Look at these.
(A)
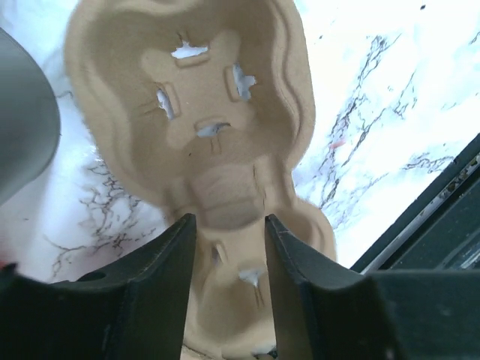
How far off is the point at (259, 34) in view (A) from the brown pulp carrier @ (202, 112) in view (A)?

0.056 m

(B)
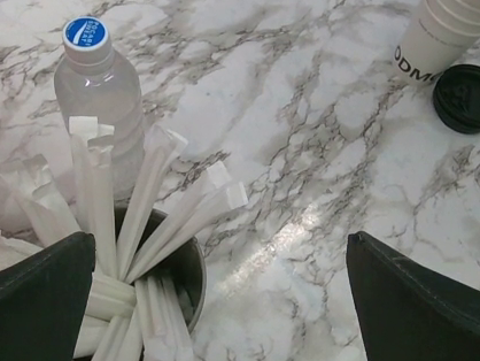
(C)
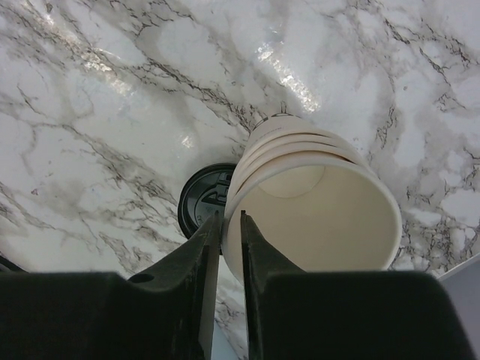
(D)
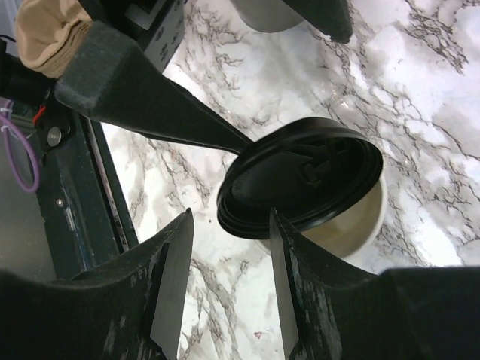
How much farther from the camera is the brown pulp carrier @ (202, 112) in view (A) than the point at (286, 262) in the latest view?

0.079 m

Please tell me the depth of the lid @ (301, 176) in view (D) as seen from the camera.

0.162 m

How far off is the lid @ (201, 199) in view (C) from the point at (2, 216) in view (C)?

0.235 m

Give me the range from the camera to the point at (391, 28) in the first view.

0.179 m

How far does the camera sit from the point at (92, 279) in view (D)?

0.071 m

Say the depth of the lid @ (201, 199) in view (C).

0.294 m

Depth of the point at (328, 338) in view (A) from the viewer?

0.052 m

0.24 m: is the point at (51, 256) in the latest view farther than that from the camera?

Yes

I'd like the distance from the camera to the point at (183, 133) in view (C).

0.289 m

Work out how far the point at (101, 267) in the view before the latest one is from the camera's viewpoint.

0.359 m

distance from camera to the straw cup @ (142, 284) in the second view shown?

0.332 m

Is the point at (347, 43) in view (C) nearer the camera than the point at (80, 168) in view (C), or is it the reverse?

The point at (347, 43) in view (C)

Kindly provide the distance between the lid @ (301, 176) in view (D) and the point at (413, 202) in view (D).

0.146 m

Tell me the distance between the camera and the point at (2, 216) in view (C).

0.329 m

